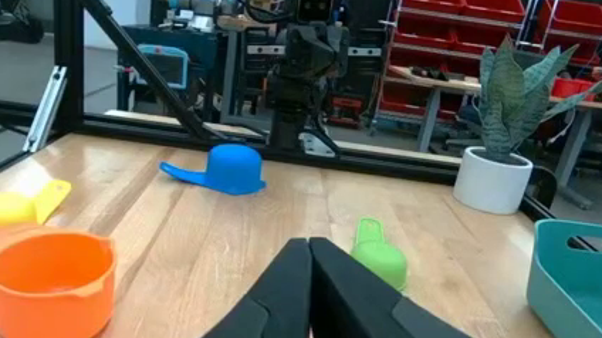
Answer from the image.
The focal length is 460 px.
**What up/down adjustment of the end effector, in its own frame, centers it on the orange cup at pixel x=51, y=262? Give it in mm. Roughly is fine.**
down: 128 millimetres

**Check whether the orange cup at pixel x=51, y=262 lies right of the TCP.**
no

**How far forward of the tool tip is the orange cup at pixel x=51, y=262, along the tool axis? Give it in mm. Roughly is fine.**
209 millimetres

